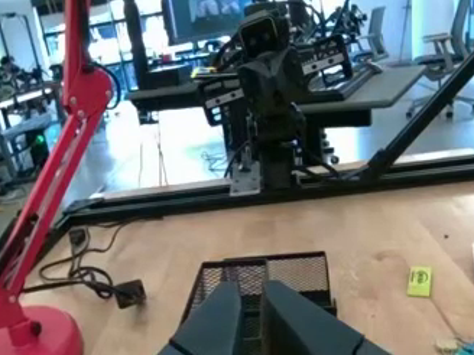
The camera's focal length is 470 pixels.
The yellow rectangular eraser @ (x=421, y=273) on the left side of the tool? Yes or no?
No
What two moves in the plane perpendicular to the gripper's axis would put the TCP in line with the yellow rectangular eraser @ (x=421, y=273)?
Right by 22.0 cm and down by 16.9 cm
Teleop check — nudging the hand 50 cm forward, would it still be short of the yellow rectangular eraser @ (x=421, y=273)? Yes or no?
No
